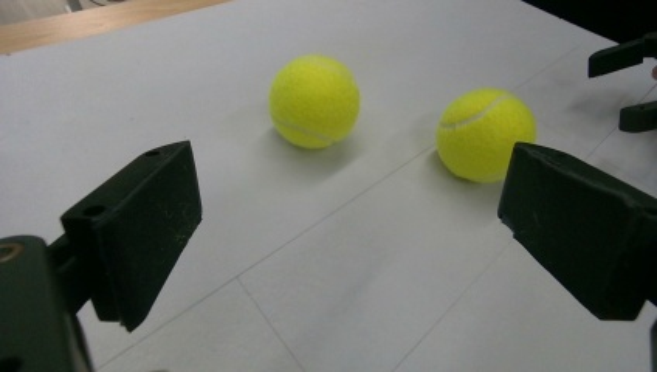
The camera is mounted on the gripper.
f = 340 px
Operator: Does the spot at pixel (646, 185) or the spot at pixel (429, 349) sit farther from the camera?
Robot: the spot at pixel (646, 185)
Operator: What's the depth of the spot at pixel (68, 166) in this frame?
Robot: about 23.0 centimeters
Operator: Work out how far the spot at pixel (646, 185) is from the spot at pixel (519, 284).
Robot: about 17.5 centimeters
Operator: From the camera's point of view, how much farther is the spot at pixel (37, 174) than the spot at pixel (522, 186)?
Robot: about 13.7 centimeters
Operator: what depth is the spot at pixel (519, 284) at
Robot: about 21.2 centimeters
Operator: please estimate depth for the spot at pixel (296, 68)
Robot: about 22.4 centimeters
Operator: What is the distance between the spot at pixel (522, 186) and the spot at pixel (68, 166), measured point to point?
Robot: about 27.1 centimeters
